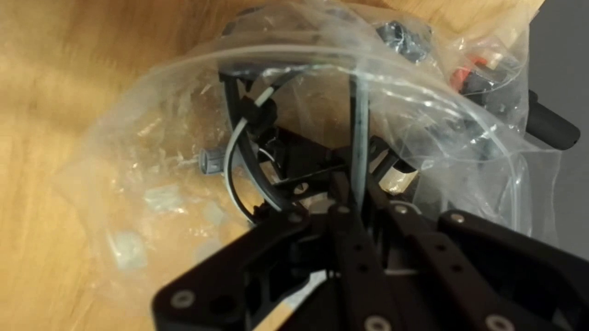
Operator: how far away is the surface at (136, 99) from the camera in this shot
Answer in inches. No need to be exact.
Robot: It's about 8 inches away.
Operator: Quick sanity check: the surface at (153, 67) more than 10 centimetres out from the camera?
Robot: yes
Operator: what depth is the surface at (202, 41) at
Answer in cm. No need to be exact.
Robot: About 21 centimetres from the camera.
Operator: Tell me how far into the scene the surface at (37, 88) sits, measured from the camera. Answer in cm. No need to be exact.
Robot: The depth is 20 centimetres.
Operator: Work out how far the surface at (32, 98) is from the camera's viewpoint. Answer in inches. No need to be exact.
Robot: About 8 inches.
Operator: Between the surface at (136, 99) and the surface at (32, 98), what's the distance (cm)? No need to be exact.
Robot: 6 centimetres
